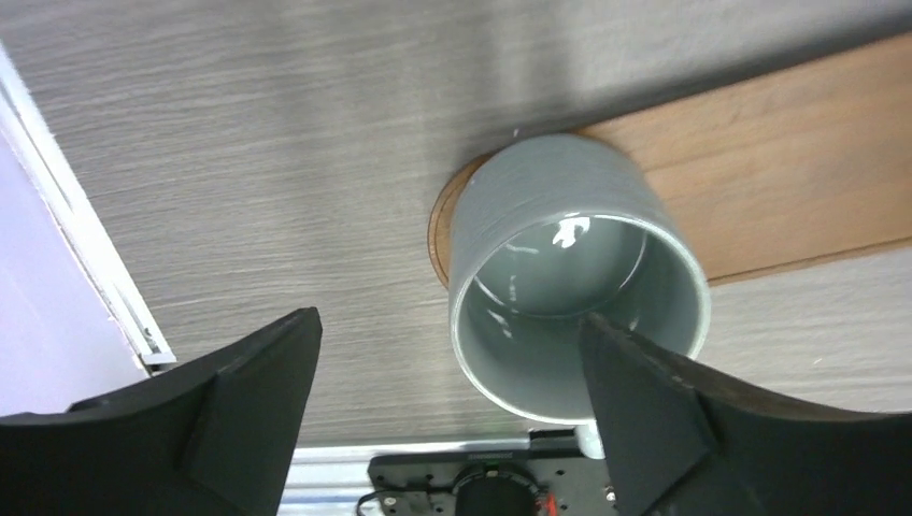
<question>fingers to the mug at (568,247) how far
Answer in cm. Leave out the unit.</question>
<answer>11.9</answer>
